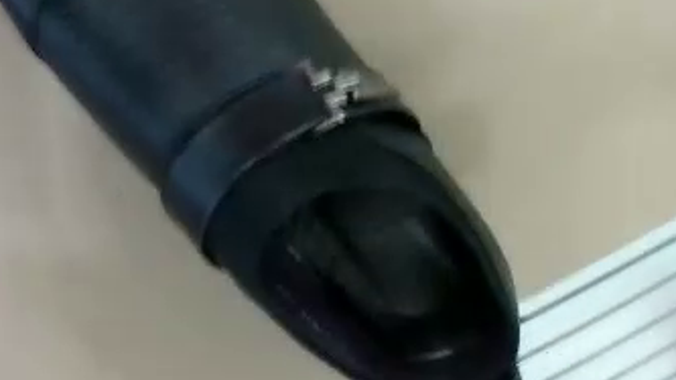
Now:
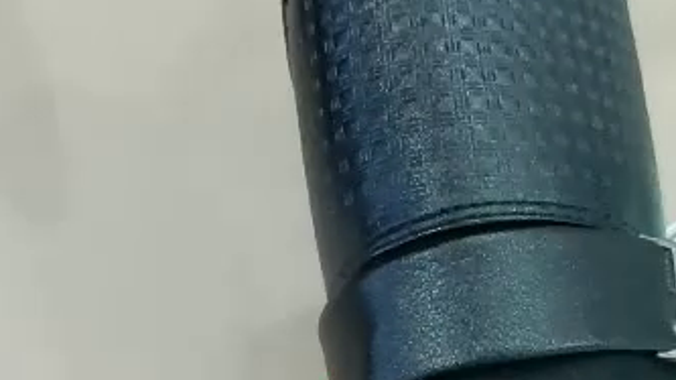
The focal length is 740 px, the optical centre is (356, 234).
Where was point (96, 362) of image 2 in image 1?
[84, 347]
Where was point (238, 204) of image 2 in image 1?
hidden
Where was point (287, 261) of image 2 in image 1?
hidden
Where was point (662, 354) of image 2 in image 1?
on the gripper
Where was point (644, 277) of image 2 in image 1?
on the gripper
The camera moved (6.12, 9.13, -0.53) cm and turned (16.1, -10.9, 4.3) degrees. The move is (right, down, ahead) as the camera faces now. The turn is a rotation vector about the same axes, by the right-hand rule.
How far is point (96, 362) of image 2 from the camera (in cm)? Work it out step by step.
Same point in image 1: (84, 347)
Lens distortion: too large to triangulate
Depth ~ 31.8 cm
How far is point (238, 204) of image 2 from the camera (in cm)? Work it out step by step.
Same point in image 1: hidden, so can't triangulate
Depth ~ 31.3 cm
